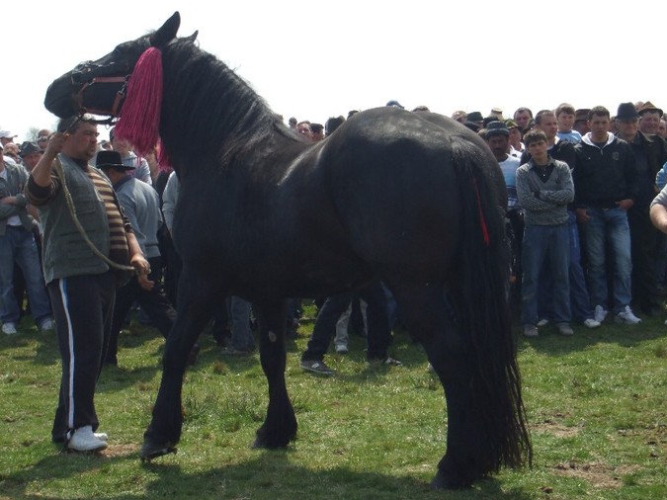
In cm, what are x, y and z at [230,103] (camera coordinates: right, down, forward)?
(-75, -107, 704)

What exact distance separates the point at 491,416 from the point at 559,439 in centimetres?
138

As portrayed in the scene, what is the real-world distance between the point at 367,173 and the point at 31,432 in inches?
152

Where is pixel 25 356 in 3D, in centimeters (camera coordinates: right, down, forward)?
(-370, 127, 1156)

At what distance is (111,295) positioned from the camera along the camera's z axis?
732 cm

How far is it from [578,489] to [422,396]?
2982mm

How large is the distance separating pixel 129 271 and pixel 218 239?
1.09 metres

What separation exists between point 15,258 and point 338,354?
4993 millimetres

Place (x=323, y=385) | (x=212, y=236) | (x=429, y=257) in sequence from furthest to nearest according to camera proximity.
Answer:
(x=323, y=385) > (x=212, y=236) > (x=429, y=257)

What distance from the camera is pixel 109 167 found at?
10441 millimetres

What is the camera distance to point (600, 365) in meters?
9.79

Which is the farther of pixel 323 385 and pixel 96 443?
pixel 323 385

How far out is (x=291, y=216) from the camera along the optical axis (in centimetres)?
611

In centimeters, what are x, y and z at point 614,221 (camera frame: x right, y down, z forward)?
(350, -35, 1203)

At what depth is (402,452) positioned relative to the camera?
6.67 m

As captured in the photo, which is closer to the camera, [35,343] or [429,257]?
[429,257]

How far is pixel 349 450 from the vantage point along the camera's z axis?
6838mm

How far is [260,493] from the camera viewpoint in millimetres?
5867

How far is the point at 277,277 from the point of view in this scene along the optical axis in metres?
6.40

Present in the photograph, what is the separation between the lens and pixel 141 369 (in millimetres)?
10622

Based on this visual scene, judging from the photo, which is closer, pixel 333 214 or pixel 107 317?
pixel 333 214

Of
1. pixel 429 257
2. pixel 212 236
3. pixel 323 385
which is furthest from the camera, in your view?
pixel 323 385

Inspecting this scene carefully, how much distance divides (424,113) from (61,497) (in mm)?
3321
